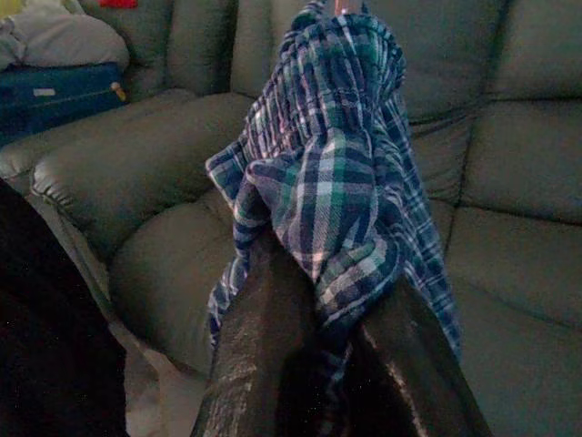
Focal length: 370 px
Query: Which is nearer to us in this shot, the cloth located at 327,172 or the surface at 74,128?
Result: the cloth located at 327,172
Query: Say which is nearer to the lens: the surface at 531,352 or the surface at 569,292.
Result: the surface at 531,352
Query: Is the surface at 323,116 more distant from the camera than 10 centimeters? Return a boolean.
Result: false
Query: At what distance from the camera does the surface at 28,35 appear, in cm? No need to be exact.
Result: 89 centimeters
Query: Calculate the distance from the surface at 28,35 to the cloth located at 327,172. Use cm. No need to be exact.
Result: 113 centimeters
